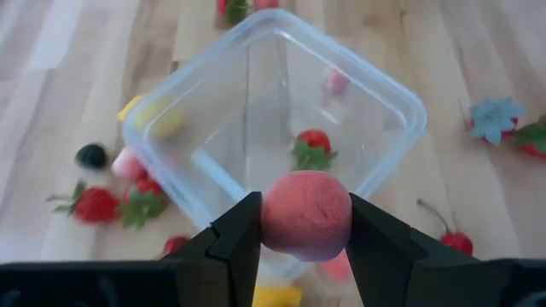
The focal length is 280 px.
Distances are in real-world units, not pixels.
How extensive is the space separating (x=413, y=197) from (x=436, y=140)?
0.062 metres

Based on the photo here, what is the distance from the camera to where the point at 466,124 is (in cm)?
26.1

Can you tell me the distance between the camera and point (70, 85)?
1.000 feet

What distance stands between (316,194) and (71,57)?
367 millimetres

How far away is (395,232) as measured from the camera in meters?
0.072

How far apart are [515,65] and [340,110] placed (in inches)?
7.47

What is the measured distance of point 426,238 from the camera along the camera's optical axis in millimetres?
69

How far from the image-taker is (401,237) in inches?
2.69

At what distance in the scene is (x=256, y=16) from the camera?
0.236 meters

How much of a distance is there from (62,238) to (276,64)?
26.2 centimetres

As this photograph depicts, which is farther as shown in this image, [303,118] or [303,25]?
[303,118]

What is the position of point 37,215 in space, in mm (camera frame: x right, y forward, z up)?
(-216, 249, -54)

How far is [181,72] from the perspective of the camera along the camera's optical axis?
0.217 metres

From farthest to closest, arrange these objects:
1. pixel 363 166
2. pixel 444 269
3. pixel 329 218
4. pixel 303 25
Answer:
pixel 363 166 > pixel 303 25 > pixel 329 218 > pixel 444 269

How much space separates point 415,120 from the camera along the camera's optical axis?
0.187m

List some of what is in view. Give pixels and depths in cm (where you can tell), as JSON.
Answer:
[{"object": "round pink fruit", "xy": [305, 211], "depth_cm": 8.8}, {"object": "clear square tub", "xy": [274, 119]}]

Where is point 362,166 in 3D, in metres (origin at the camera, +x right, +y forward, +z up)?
(0.078, 0.250, -0.010)

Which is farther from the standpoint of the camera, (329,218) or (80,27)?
(80,27)
